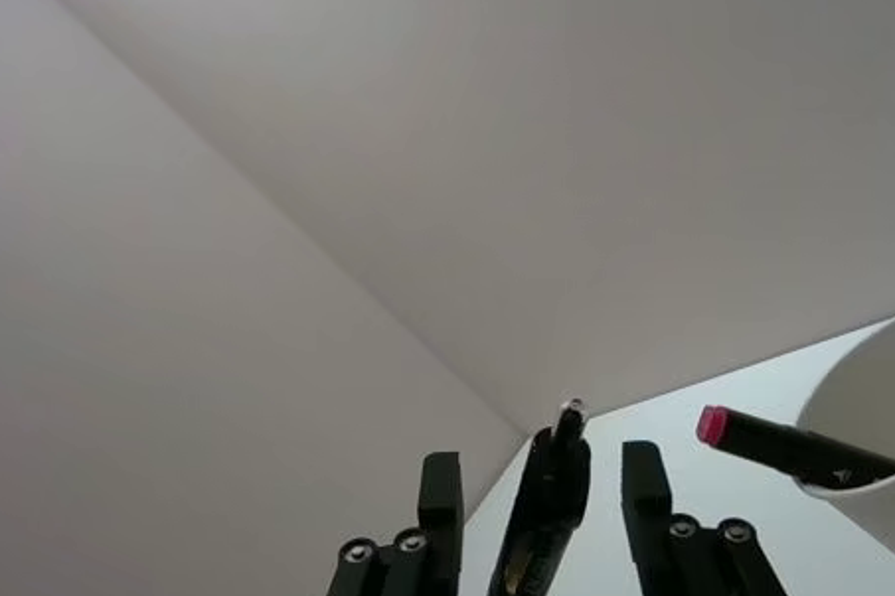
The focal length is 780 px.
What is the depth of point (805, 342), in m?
0.59
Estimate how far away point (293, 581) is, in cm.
77.4
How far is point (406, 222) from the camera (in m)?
0.79
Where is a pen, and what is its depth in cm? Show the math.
Location: (540, 533)
Edge pixels: (510, 518), (571, 535)
Span in pixels = sqrt((571 - 510)^2 + (535 - 518)^2) = 63 px
Real span: about 1.3 cm
Distance from the camera = focal length * real span / span in pixels = 780 * 1.3 / 63 = 16.1 cm
